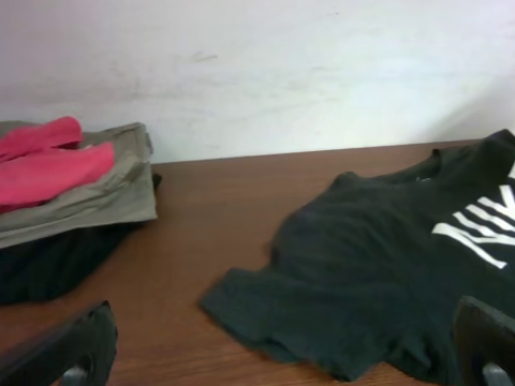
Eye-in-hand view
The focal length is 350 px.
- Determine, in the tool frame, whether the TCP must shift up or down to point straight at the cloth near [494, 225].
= down
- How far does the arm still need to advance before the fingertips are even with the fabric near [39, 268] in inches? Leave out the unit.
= 7.9
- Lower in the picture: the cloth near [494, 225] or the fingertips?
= the fingertips
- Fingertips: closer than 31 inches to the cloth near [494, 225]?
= yep
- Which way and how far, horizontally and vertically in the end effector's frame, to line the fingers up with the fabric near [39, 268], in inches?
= 9.6 to the left, 5.7 down
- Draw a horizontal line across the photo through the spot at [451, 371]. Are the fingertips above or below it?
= above
